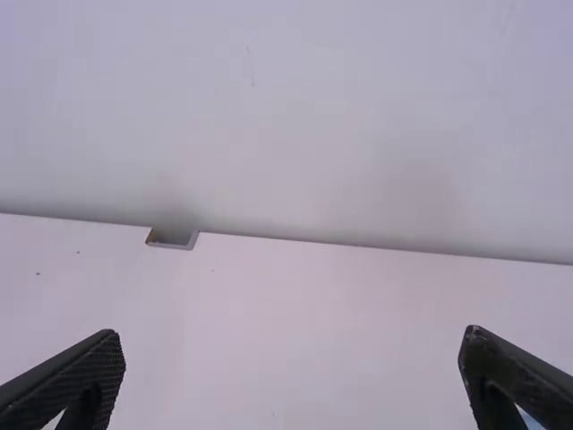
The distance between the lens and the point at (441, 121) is 338 mm.
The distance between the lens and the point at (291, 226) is 468 mm.
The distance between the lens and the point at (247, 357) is 352 mm.
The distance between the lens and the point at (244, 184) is 428 mm.
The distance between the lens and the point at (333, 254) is 447 mm.
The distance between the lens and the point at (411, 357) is 353 mm.
